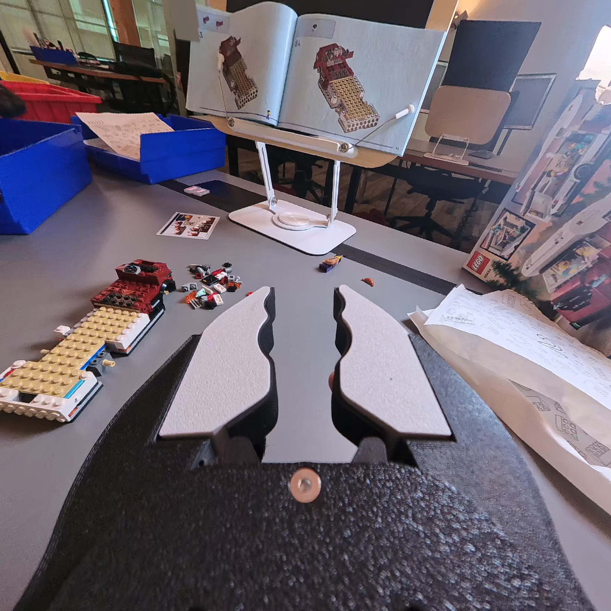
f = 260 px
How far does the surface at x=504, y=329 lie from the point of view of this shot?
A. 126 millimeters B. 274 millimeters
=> B. 274 millimeters
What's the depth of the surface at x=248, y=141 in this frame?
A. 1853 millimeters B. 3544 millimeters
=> A. 1853 millimeters
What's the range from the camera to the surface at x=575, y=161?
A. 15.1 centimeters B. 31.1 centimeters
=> B. 31.1 centimeters
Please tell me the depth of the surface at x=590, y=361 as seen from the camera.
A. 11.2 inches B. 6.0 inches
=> A. 11.2 inches
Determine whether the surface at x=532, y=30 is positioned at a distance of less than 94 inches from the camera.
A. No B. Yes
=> B. Yes
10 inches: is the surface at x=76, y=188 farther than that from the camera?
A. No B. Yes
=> B. Yes
